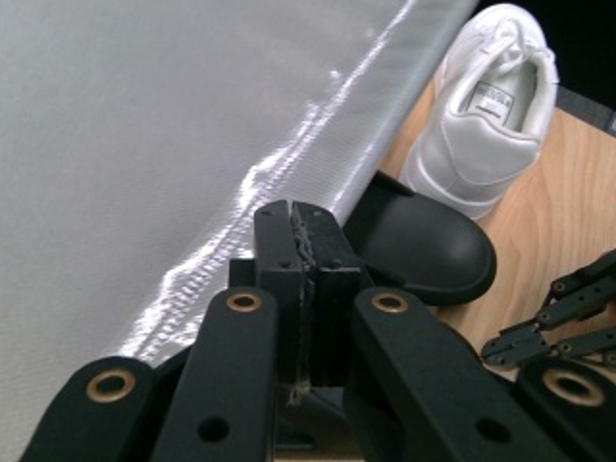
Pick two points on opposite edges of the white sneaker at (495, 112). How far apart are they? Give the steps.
Real size ~ 8.4 cm
Endpoints: (438, 92), (545, 130)
Apparent size = sqrt((545 - 438)**2 + (130 - 92)**2) = 114 px
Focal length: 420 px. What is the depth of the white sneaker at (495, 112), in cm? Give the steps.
Distance from the camera = focal length * real size / apparent size = 420 * 8.4 / 114 = 30.9 cm
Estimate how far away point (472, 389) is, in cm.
5.4
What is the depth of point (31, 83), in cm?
14.8
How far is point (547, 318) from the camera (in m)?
0.276
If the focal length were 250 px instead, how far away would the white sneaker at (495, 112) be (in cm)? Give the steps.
Distance from the camera = focal length * real size / apparent size = 250 * 8.4 / 114 = 18.4 cm
